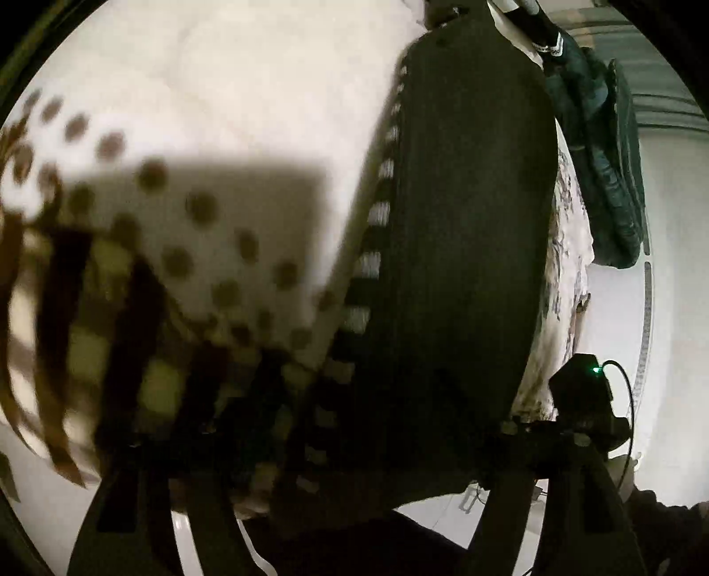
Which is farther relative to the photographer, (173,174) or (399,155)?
(399,155)

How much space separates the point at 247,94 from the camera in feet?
0.25

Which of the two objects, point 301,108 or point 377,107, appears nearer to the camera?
point 301,108

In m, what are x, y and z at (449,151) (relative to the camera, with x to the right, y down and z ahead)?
(0.054, -0.087, 0.135)

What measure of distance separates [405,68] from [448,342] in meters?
0.17

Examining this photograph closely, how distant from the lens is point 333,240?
0.350 ft

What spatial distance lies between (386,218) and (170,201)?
87 mm

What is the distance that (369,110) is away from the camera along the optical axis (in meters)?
0.11

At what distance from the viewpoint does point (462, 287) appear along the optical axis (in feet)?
0.48

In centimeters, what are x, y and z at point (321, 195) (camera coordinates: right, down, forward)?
(-1.4, -4.2, 10.1)

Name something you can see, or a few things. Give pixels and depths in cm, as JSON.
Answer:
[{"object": "flat dark cloth garment", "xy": [465, 230], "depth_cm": 14.5}]

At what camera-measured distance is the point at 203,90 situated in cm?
6.5

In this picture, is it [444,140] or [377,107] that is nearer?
[377,107]

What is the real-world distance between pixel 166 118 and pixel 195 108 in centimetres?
1.1

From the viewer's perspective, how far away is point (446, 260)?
139 millimetres

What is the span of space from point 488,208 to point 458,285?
2.33 inches

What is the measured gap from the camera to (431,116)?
0.13m

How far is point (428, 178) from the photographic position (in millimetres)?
128
